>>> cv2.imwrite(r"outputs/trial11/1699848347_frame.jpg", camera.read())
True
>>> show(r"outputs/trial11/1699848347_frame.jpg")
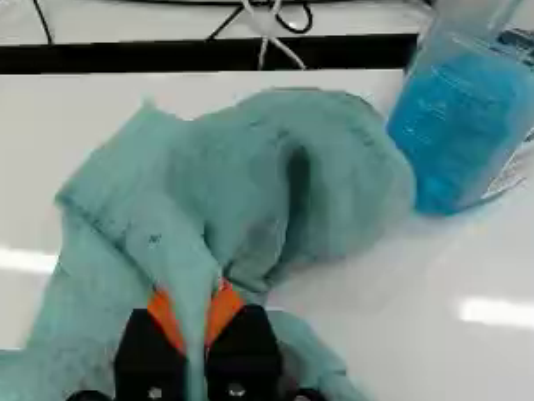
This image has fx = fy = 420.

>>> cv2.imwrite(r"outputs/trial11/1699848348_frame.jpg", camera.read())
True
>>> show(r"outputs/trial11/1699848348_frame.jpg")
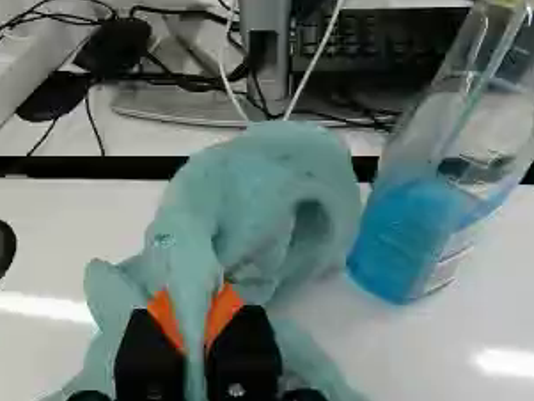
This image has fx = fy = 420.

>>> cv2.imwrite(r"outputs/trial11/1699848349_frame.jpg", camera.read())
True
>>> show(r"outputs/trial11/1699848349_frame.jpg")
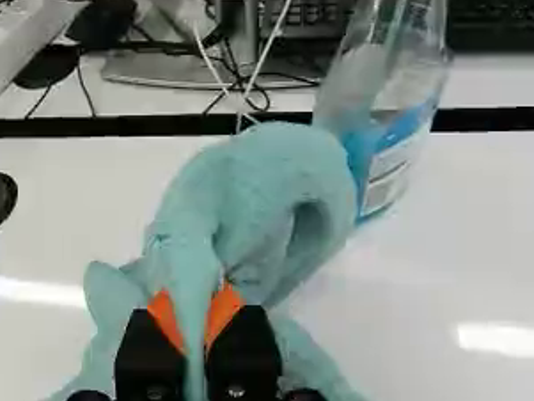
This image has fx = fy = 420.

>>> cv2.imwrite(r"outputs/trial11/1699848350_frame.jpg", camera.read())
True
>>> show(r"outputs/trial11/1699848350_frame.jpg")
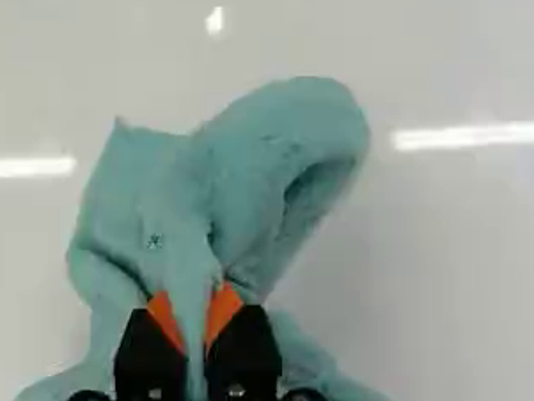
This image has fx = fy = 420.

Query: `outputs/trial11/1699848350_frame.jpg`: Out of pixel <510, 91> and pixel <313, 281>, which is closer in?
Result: pixel <313, 281>
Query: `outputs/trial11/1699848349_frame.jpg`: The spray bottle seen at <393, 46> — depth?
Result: 25.9 centimetres
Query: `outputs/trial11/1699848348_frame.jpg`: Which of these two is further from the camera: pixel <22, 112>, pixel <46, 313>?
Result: pixel <22, 112>
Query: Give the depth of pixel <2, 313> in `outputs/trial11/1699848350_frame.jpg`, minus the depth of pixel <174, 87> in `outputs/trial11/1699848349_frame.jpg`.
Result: -24.0 centimetres
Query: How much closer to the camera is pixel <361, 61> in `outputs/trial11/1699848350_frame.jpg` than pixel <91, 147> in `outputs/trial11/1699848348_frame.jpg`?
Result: 10.5 centimetres
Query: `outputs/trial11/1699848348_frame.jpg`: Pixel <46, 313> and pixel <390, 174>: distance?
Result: 26.5 centimetres
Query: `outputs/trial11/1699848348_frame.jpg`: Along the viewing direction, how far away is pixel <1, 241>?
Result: 34.2 centimetres
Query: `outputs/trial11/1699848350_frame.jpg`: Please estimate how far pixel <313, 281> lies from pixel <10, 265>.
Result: 19.2 centimetres
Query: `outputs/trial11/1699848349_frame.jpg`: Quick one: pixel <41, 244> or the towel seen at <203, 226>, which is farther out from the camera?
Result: pixel <41, 244>
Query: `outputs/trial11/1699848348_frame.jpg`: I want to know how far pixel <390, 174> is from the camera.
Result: 24.6 centimetres
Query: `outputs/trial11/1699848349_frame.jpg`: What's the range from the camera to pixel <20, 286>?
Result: 33.1 centimetres
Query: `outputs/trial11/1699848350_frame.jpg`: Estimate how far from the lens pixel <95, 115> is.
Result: 29.0 centimetres
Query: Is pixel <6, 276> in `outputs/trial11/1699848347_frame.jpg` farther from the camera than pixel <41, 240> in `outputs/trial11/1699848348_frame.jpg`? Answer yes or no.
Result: no
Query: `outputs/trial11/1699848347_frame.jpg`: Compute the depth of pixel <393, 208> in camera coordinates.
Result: 20.4 centimetres
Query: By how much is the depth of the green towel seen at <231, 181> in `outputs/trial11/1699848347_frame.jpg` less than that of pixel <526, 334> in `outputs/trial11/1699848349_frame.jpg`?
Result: 16.2 centimetres
